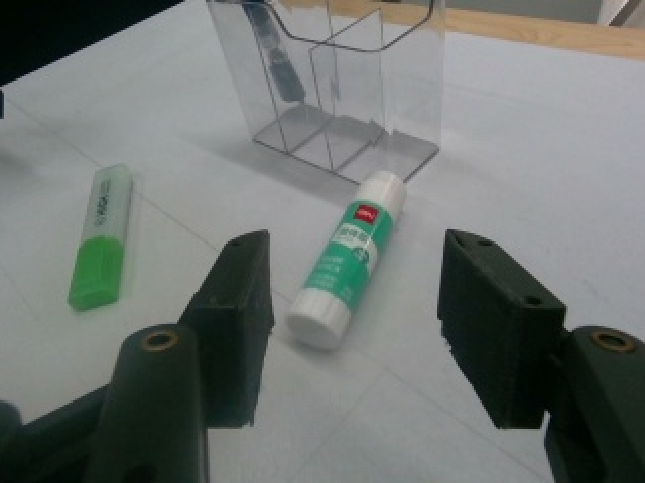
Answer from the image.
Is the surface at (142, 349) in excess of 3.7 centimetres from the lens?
yep
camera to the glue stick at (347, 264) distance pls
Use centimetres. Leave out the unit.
19.3
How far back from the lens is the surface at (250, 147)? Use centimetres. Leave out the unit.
31.6
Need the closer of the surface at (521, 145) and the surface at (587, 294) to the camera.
surface at (587, 294)
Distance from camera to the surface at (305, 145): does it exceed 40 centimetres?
nope
